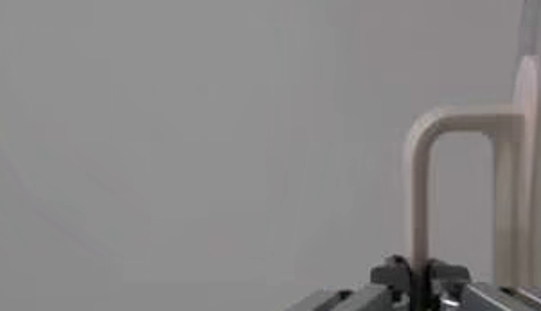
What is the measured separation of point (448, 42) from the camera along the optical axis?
52.8 centimetres

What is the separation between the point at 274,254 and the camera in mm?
590

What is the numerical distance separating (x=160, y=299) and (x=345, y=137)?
0.807 feet

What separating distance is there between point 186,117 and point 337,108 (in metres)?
0.150

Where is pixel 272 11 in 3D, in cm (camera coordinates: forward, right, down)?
(57.5, 0.4, -13.8)

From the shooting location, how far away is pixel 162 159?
61.3 centimetres

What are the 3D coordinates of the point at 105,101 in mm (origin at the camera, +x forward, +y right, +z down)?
(628, -160, -54)

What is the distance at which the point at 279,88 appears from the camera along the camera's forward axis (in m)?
0.577

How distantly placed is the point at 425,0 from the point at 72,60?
0.356 metres

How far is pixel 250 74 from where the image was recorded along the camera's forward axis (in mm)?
584

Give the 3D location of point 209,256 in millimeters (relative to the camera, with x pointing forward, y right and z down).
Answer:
(606, -56, 98)

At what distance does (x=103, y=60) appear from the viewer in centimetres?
62.7

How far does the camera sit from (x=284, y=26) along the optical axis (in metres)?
0.572

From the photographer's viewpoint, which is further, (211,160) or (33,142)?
(33,142)

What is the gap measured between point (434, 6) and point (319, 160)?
181mm

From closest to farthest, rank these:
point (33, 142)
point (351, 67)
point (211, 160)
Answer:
1. point (351, 67)
2. point (211, 160)
3. point (33, 142)

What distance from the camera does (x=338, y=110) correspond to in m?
0.561

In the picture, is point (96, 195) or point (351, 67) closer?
point (351, 67)

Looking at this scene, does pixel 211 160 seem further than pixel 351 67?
Yes

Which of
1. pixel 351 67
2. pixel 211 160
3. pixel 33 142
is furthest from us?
pixel 33 142

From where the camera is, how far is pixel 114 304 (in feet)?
2.087

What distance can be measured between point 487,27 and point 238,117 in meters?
0.253

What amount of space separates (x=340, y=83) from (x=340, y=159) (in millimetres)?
72
